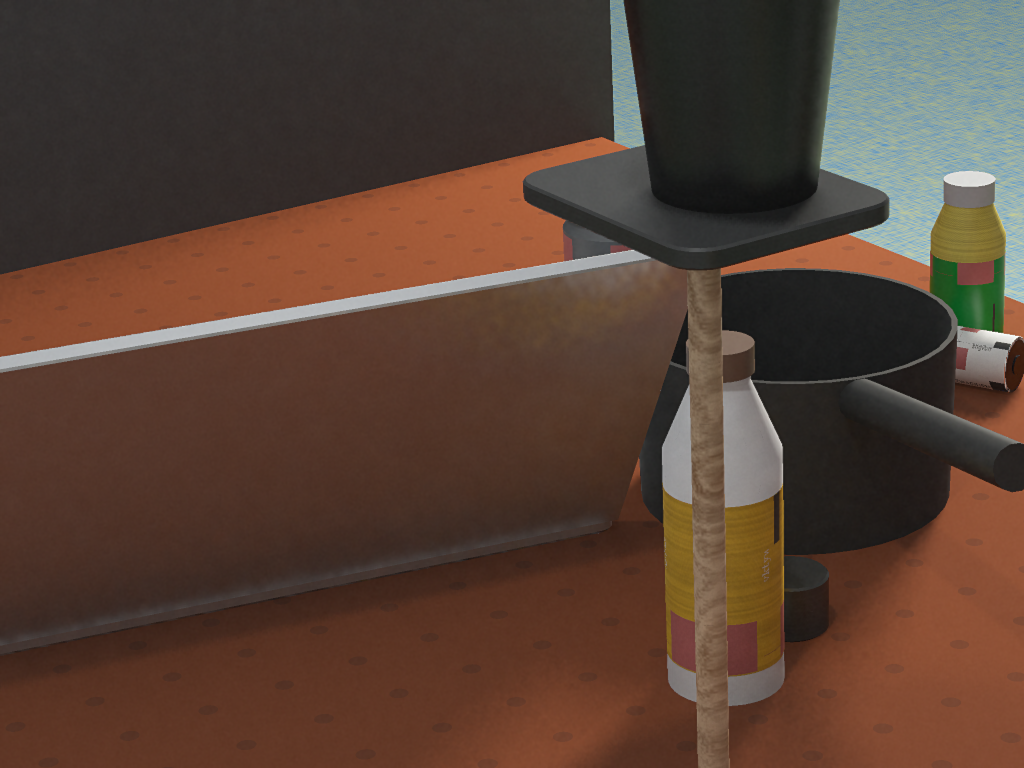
Q: What's the distance between the laptop at (324,443) and the pot at (852,417)?
1. 0.3 m
2. 0.5 m
A: 1
Q: The bottle at (970,252) — depth?
1. 0.8 m
2. 2.8 m
3. 1.5 m
4. 5.2 m
A: 3
Q: Relative to the camera, is the pot at (852,417) farther off than the spot at (499,206)?
1. Yes
2. No
A: 2
Q: Which is farther out, the laptop at (324,443) or the spot at (826,159)?
1. the spot at (826,159)
2. the laptop at (324,443)
A: 1
Q: How far is the spot at (789,289) from me, looking through this camera?
1. 0.7 m
2. 1.4 m
A: 2
Q: Which is further into the scene, the spot at (433,270) or the spot at (74,522)?
1. the spot at (74,522)
2. the spot at (433,270)
A: 2
Q: Tell me the distance from the viewpoint to the spot at (39,636).
1. 2.1 m
2. 0.7 m
3. 1.2 m
A: 3
